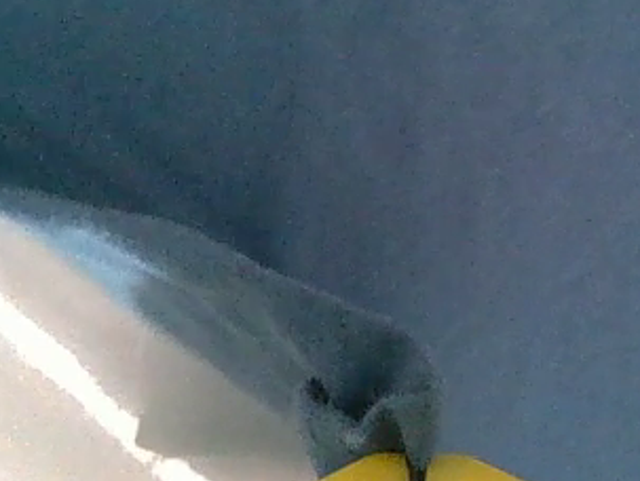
[request] How far is the surface at (193, 330) from me, looking through this camera (millimeters)? Roughly is fine. Tell me briefly.
[reply] Depth: 234 mm.
[request] Camera distance of the surface at (461, 220) (millimeters)? Roughly is fine. Tell me briefly.
[reply] Close to 239 mm.
[request] Tell me how far into the scene the surface at (26, 469) sits, measured from the camera. I need it in millimeters. Roughly is fine. Answer in a sentence.
[reply] The depth is 248 mm.
[request] How much distance separates the camera from the surface at (58, 479) (millimeters)? Roughly is fine. Tell me briefly.
[reply] Estimated at 251 mm.
[request] What's the 3D distance the surface at (58, 479) to the surface at (412, 68) (millimeters)? Roughly is fine. Tell me briefly.
[reply] Just about 155 mm.
[request] Give me the range from the camera to the surface at (558, 24). I need it in millimeters. Roughly is fine. Answer in a sentence.
[reply] It's roughly 224 mm from the lens.
